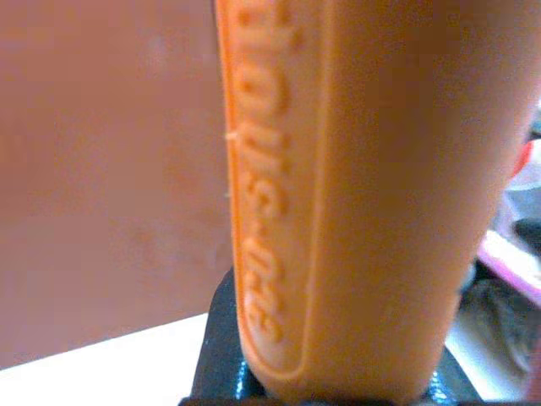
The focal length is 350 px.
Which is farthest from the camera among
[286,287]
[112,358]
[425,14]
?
[112,358]

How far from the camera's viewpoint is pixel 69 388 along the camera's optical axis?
0.833 meters

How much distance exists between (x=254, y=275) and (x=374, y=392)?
0.030 metres

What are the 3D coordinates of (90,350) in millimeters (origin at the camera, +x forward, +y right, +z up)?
(915, -501, -398)

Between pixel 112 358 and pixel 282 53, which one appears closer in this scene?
pixel 282 53

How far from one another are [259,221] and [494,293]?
2.962 feet

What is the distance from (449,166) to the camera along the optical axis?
0.044 metres

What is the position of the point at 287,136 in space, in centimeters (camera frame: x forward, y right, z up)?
(4.7, 0.2, 0.9)

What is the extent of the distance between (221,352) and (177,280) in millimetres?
885

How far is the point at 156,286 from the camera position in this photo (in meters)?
0.886

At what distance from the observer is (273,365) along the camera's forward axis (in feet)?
0.210

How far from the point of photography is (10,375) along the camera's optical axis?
0.866 metres

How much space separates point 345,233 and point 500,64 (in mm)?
27

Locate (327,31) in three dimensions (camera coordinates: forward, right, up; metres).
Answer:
(0.039, 0.006, 0.020)

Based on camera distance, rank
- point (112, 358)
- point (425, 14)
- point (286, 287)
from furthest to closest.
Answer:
point (112, 358) → point (286, 287) → point (425, 14)

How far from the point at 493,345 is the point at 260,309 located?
39.50 inches

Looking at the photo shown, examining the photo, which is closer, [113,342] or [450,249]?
[450,249]

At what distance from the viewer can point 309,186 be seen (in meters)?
0.048

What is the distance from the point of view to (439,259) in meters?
0.050

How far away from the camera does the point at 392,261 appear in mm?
49

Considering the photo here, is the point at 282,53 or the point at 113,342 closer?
the point at 282,53

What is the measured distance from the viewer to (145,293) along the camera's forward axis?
2.905 ft
